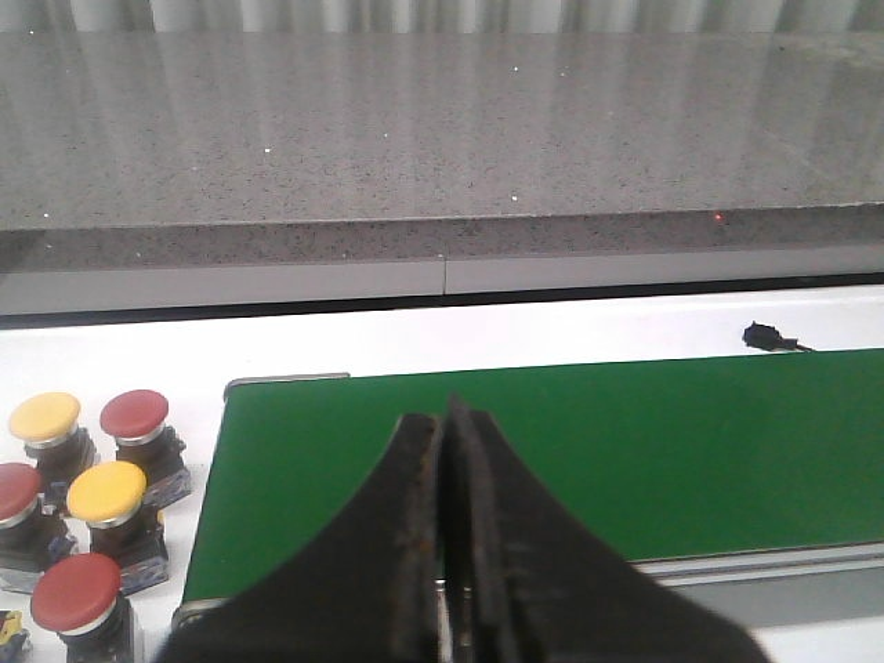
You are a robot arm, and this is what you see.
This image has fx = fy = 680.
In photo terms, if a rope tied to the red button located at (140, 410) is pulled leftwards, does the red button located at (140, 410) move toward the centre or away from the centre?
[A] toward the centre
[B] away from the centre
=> B
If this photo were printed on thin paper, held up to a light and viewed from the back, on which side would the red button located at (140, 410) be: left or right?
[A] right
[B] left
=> A
